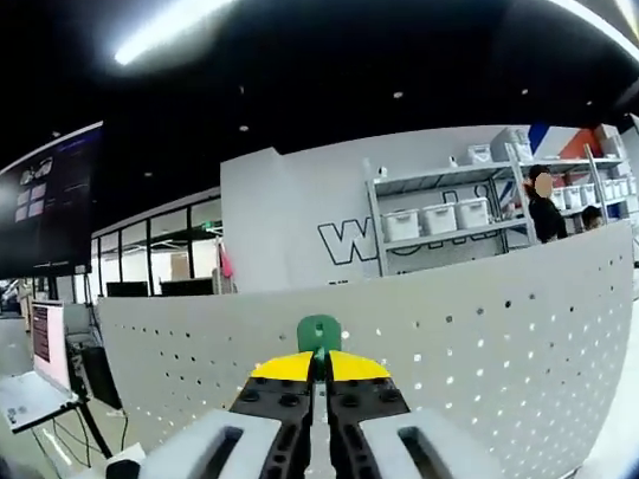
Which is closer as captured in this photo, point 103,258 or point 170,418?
point 170,418

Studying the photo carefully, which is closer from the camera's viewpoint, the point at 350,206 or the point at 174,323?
the point at 174,323

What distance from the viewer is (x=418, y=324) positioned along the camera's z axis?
6.47 inches

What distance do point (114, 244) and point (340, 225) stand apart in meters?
4.84

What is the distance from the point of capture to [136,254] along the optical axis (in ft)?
12.87

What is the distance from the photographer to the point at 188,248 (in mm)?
3682

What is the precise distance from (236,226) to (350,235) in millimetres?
1308

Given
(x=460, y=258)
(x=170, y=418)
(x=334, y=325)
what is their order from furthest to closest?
1. (x=460, y=258)
2. (x=170, y=418)
3. (x=334, y=325)

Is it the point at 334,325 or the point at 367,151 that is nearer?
the point at 334,325

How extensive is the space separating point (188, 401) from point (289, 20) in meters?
2.08

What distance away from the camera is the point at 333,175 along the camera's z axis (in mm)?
2803

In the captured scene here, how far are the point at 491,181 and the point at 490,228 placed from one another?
90.0 centimetres

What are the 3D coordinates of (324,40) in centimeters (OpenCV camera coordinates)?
(4.9, -155.8, 150.9)

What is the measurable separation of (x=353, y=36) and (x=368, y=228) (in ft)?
6.30

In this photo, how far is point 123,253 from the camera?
157.58 inches

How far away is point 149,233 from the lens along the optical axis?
388.1 centimetres

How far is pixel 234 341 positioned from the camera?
19.5cm

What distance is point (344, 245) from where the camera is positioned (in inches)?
106.19

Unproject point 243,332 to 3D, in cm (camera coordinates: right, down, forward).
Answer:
(-6.4, 7.9, 19.4)

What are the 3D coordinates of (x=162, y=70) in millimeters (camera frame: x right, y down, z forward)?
(-1308, -1414, 1425)

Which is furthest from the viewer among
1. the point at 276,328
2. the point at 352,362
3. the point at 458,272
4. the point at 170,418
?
the point at 170,418

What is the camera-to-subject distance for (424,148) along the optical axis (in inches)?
103.08

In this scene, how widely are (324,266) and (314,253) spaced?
7.26 inches
